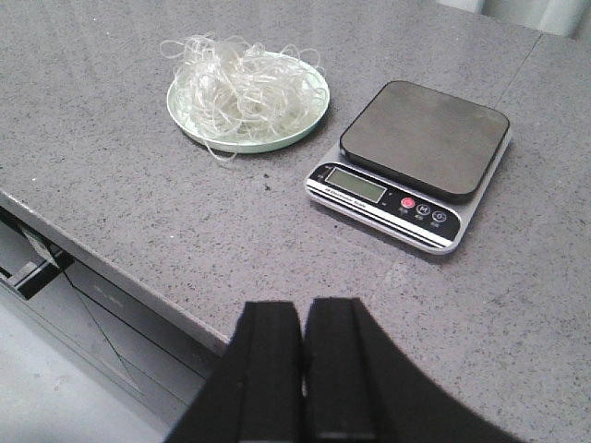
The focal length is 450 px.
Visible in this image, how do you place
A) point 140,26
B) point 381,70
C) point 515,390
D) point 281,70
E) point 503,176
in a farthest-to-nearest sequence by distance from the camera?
point 140,26 → point 381,70 → point 281,70 → point 503,176 → point 515,390

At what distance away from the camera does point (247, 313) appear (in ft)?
0.339

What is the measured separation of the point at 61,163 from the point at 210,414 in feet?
1.511

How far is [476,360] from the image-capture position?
33.3 centimetres

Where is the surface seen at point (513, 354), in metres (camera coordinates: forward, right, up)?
(0.336, 0.162, -0.106)

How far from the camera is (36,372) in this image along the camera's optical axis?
1.181m

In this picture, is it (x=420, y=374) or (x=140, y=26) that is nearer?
(x=420, y=374)

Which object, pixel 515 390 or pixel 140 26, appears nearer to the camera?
pixel 515 390

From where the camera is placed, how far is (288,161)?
1.560 ft

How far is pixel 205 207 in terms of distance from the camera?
430mm

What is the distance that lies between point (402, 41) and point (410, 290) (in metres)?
0.416

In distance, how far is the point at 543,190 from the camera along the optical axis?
0.450m

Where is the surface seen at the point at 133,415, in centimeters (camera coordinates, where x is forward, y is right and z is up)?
(111.3, -38.6, -49.7)

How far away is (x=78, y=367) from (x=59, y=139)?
90.1 cm

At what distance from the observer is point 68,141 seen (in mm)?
490

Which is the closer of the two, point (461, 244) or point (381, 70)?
point (461, 244)

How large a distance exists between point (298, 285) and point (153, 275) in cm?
12.0

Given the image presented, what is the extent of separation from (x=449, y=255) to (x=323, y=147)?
0.176 m

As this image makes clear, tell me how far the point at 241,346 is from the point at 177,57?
1.921 ft

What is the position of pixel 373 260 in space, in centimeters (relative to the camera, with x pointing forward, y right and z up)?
(39.1, 7.0, -4.3)

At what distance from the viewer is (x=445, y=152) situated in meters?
0.432

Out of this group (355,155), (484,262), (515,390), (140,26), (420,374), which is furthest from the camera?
(140,26)

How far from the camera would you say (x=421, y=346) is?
0.339 meters
